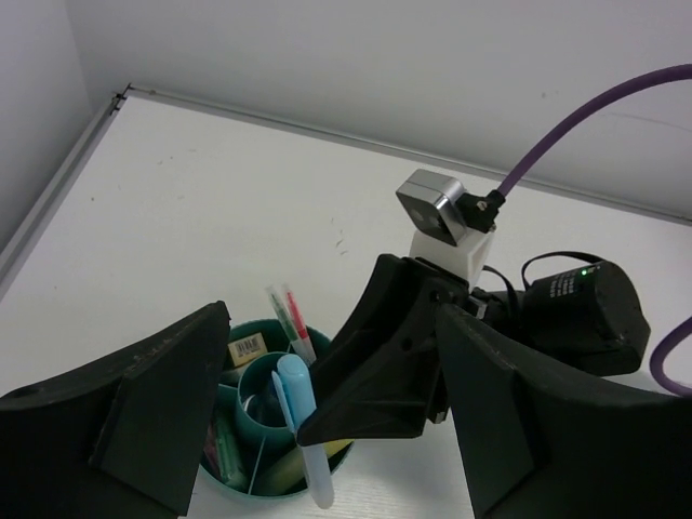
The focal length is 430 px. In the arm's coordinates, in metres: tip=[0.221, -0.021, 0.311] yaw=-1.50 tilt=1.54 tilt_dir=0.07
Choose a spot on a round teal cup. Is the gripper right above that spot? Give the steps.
Round teal cup: at (263, 446)
Going straight down, the gripper lands at: (261, 472)
Error right in the picture: about -0.003 m
Error up in the picture: about 0.014 m
Picture right, in the arm's axes = (cos(yaw), sin(yaw)) = (cos(-1.50), sin(-1.50)) = (0.071, -0.997)
Picture up, in the arm's axes = (-sin(yaw), cos(yaw)) = (0.997, 0.071)
Move = error right * picture right + error up * picture up = -0.003 * (0.071, -0.997) + 0.014 * (0.997, 0.071) = (0.014, 0.004) m
Goal = tip + move = (0.221, -0.021) + (0.014, 0.004) = (0.235, -0.017) m
Length of the move = sqrt(0.014^2 + 0.004^2) = 0.015 m
Lined up (within 0.02 m)? 0.015 < 0.02, so yes
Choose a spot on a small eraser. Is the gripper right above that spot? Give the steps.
Small eraser: at (243, 350)
Going straight down, the gripper lands at: (261, 472)
Error right in the picture: about -0.029 m
Error up in the picture: about 0.096 m
Picture right, in the arm's axes = (cos(yaw), sin(yaw)) = (cos(-1.50), sin(-1.50)) = (0.071, -0.997)
Picture up, in the arm's axes = (-sin(yaw), cos(yaw)) = (0.997, 0.071)
Move = error right * picture right + error up * picture up = -0.029 * (0.071, -0.997) + 0.096 * (0.997, 0.071) = (0.094, 0.036) m
Goal = tip + move = (0.221, -0.021) + (0.094, 0.036) = (0.315, 0.015) m
Length of the move = sqrt(0.094^2 + 0.036^2) = 0.101 m
Lined up (within 0.02 m)? 0.101 >= 0.02, so no
